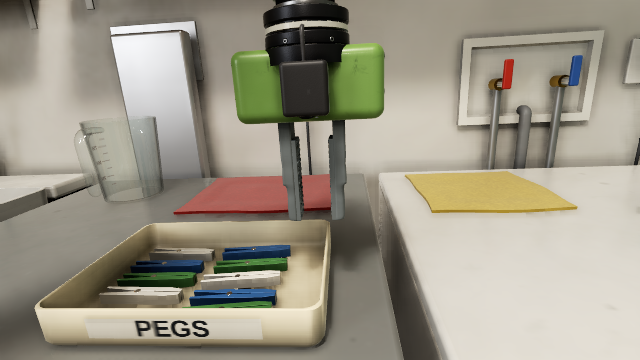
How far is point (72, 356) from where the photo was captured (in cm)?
24.0

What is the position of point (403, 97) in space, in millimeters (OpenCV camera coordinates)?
(178, -176, 693)

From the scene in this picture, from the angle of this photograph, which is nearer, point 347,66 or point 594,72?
point 347,66

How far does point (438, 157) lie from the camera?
28.45 inches

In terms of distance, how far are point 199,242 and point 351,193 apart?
27.4cm

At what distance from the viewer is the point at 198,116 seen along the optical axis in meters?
0.714

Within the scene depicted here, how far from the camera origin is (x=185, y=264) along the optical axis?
33.4cm

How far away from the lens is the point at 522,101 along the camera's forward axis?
67.5 cm

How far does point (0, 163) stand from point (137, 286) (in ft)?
2.650

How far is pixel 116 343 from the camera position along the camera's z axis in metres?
0.243

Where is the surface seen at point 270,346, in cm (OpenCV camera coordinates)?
(-3.6, 12.1, 23.6)

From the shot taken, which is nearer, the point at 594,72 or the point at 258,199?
the point at 258,199

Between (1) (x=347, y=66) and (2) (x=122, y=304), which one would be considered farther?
(2) (x=122, y=304)

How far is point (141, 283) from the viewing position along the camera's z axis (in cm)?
31.1

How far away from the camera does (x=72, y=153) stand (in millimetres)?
787

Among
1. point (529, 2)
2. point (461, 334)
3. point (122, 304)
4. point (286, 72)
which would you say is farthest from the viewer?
point (529, 2)

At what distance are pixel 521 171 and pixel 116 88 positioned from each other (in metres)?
0.889

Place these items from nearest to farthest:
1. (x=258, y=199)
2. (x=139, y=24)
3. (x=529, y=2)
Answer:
(x=258, y=199) → (x=529, y=2) → (x=139, y=24)

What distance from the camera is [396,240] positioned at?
18.10 inches

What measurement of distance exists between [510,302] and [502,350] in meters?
0.060

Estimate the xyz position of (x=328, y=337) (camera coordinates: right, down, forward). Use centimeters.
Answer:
(0.6, 11.9, 24.5)

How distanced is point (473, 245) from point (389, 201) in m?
0.178

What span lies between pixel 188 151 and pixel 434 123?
545mm
